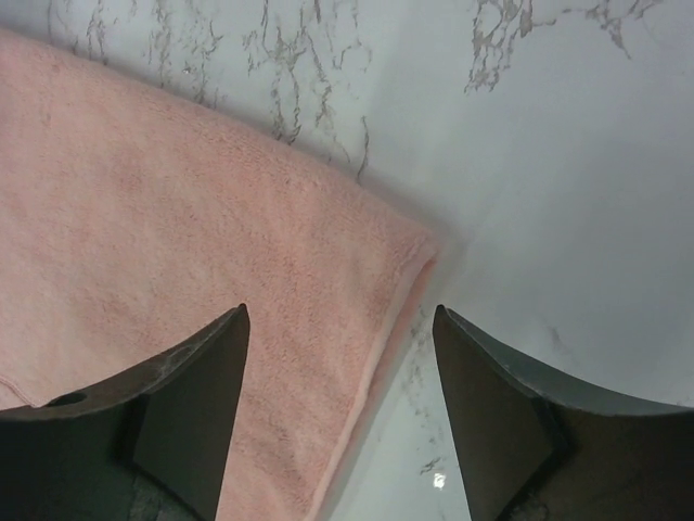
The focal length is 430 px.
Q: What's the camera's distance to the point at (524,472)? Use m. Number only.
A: 0.075
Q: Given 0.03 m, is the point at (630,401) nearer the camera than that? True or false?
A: False.
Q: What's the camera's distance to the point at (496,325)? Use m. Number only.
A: 0.179
